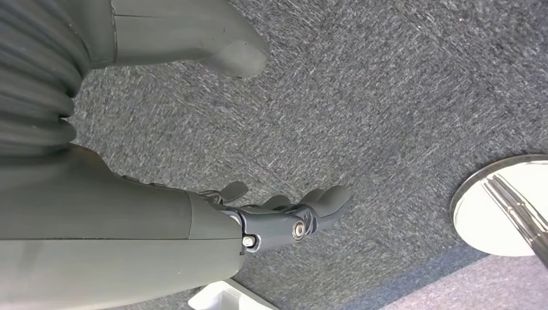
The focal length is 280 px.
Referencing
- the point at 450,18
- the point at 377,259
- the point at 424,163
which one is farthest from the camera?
the point at 377,259

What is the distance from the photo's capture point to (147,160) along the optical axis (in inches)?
30.38

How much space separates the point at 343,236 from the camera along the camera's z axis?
2.571 feet

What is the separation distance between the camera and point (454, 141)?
23.71 inches

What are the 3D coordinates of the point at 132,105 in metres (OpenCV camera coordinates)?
(-0.353, -0.134, 0.697)

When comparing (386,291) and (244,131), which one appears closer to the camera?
(244,131)

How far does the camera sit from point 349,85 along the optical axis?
1.918 feet

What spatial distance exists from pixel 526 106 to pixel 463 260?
435 millimetres

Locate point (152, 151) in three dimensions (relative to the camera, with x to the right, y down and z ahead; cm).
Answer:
(-32.7, -2.0, 75.4)

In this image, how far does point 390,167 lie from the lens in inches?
25.92

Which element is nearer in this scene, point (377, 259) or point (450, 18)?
point (450, 18)

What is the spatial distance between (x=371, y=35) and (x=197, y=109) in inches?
16.32

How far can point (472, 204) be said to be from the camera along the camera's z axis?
0.634 meters

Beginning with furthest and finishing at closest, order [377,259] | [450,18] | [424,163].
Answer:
1. [377,259]
2. [424,163]
3. [450,18]

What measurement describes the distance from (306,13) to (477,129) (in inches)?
16.98

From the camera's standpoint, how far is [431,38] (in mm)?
520

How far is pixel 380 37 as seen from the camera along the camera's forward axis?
53.3 cm

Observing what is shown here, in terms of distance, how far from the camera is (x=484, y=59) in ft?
1.709

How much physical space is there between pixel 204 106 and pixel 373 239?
22.60 inches

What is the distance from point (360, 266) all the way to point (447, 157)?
1.331 ft

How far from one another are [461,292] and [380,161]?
51.3 cm

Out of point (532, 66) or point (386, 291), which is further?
point (386, 291)

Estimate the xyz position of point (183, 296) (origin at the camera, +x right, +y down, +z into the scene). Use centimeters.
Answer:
(-34.1, 52.1, 104.7)
